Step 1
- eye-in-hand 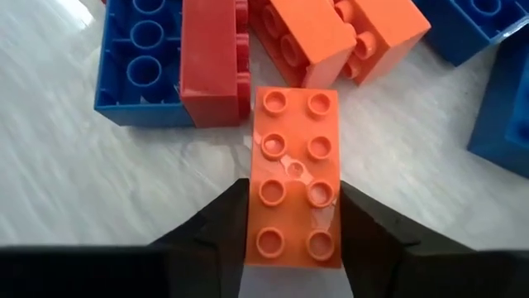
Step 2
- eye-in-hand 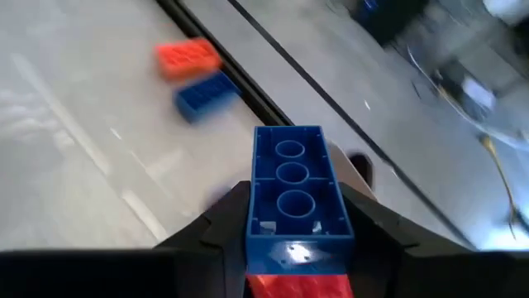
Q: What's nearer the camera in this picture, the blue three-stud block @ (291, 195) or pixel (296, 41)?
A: the blue three-stud block @ (291, 195)
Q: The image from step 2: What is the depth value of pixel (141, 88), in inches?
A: 11.2 inches
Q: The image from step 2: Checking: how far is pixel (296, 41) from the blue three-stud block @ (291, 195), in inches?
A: 83.3 inches
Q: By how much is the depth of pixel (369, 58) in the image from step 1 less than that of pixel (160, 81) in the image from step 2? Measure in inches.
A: 7.6 inches
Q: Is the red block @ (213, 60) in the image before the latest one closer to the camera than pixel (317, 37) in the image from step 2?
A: yes
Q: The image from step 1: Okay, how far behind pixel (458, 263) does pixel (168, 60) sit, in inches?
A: 2.5 inches
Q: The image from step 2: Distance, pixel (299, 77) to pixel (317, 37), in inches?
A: 23.4 inches
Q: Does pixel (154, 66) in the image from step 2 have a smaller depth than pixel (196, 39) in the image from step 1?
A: no
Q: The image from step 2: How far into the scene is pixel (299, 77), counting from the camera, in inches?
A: 71.1 inches
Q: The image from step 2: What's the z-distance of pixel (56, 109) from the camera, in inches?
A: 9.5 inches
